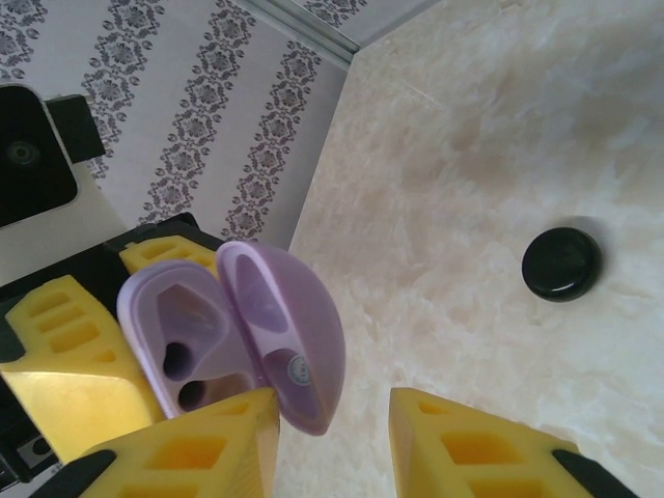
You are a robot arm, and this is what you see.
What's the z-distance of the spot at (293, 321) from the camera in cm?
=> 8.2
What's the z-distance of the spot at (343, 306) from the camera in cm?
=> 49.7
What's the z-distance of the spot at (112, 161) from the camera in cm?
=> 63.5
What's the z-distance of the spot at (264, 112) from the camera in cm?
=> 73.0
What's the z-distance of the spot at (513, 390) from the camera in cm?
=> 27.7
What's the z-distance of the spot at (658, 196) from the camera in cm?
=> 23.5
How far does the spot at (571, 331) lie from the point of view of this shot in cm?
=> 25.5
